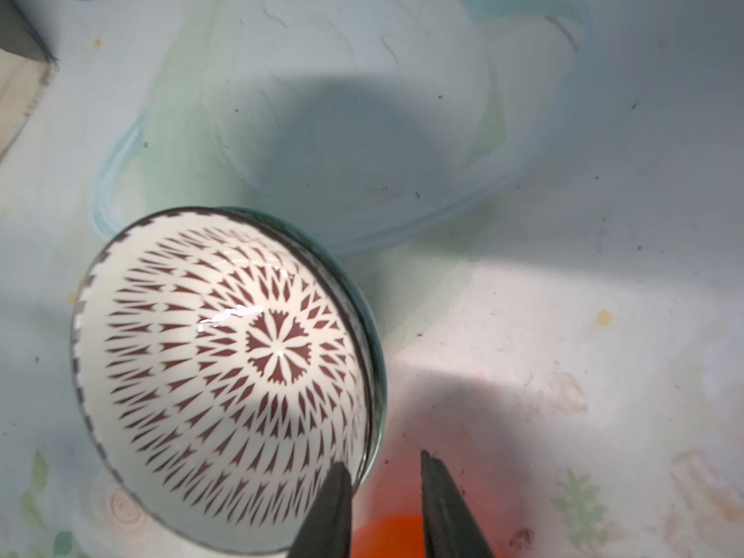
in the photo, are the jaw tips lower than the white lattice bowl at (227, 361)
yes
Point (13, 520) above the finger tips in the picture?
no
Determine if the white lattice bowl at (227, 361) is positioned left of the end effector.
yes
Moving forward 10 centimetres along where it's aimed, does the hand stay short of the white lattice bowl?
no
